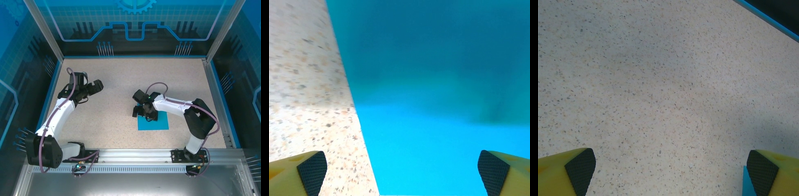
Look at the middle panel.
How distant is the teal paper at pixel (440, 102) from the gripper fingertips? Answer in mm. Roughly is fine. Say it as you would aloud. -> forty-six millimetres
